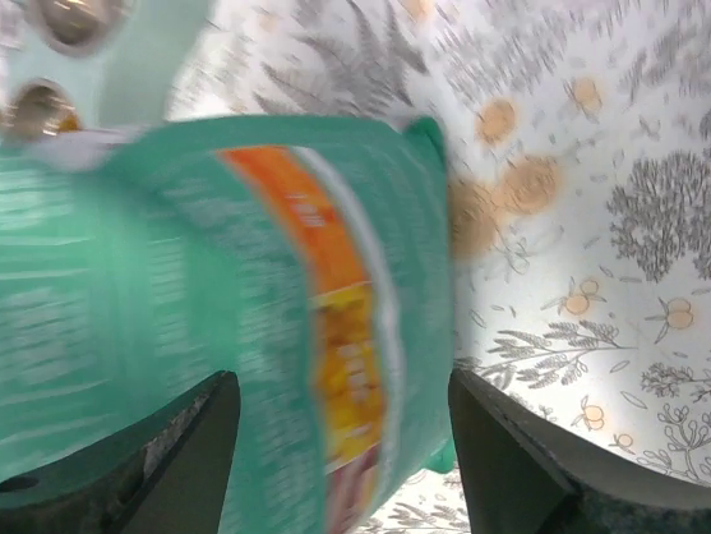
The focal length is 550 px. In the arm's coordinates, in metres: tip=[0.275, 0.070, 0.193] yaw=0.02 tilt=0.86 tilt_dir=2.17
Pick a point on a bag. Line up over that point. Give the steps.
Bag: pixel (31, 294)
Going straight down, the gripper lands at: (530, 292)
Gap right in the image ≈ -0.036 m
Gap up in the image ≈ 0.028 m
Image right, in the arm's axes = (cos(yaw), sin(yaw)) = (cos(0.02), sin(0.02)) = (1.000, 0.020)
Image up, in the arm's axes = (-sin(yaw), cos(yaw)) = (-0.020, 1.000)
Move = gap right × image right + gap up × image up = -0.036 × (1.000, 0.020) + 0.028 × (-0.020, 1.000) = (-0.037, 0.027) m
Target = tip + move = (0.275, 0.070) + (-0.037, 0.027) = (0.238, 0.097) m
Length of the move = √((-0.037)² + 0.027²) = 0.046 m
Lined up to begin with (within 0.02 m)? 0.046 ≥ 0.02, so no
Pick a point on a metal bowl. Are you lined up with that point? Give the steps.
Metal bowl: pixel (41, 115)
Going straight down, the gripper lands at: (530, 292)
Gap right in the image ≈ -0.390 m
Gap up in the image ≈ 0.122 m
Image right, in the arm's axes = (cos(yaw), sin(yaw)) = (cos(0.02), sin(0.02)) = (1.000, 0.020)
Image up, in the arm's axes = (-sin(yaw), cos(yaw)) = (-0.020, 1.000)
Move = gap right × image right + gap up × image up = -0.390 × (1.000, 0.020) + 0.122 × (-0.020, 1.000) = (-0.392, 0.114) m
Target = tip + move = (0.275, 0.070) + (-0.392, 0.114) = (-0.117, 0.184) m
Length of the move = √((-0.392)² + 0.114²) = 0.408 m
Lined up (within 0.02 m)? 0.408 ≥ 0.02, so no
